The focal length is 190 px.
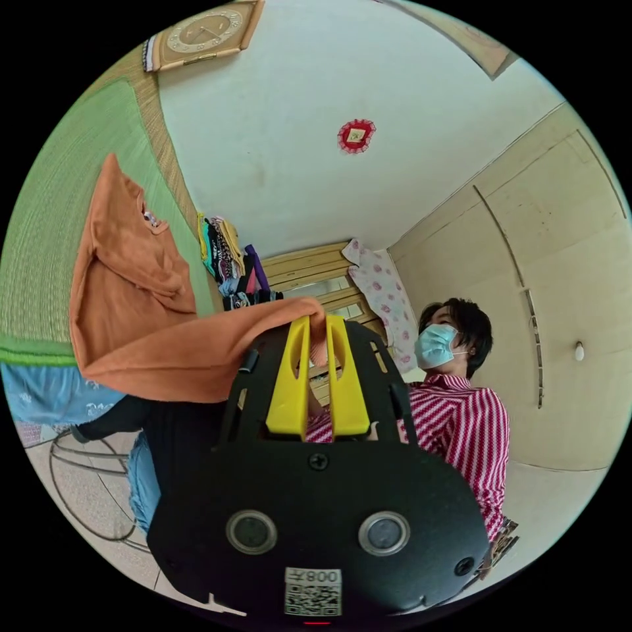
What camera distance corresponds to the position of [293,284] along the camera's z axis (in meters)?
1.95

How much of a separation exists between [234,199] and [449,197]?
2373 mm

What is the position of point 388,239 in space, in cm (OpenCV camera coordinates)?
(104.5, -124.7, 252.1)

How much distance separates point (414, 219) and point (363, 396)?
9.022 feet

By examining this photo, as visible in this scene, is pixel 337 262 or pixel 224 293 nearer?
pixel 224 293

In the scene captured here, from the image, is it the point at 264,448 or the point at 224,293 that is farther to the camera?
the point at 224,293

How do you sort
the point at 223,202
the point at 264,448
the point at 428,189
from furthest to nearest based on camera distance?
the point at 428,189
the point at 223,202
the point at 264,448

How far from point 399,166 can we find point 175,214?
1.57m

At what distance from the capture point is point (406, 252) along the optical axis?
2562 millimetres

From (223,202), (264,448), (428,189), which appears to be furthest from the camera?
(428,189)

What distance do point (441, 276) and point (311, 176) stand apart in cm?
204.1

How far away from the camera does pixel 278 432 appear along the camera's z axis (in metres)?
0.06

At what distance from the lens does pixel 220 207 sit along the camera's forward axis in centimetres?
100.1

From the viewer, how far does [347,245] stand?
6.826ft

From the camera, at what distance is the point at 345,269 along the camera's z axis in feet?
6.82

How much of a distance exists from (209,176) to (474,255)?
2583mm

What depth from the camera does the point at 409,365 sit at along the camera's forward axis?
80.33 inches

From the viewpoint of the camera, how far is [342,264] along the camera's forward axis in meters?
2.08

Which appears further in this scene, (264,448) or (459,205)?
(459,205)

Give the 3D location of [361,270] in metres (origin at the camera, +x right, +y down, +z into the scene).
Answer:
(0.499, -0.618, 2.096)

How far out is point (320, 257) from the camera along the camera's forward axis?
204.1cm

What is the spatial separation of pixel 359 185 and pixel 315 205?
0.40m

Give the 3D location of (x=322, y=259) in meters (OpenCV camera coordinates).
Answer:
(0.042, -0.719, 2.041)
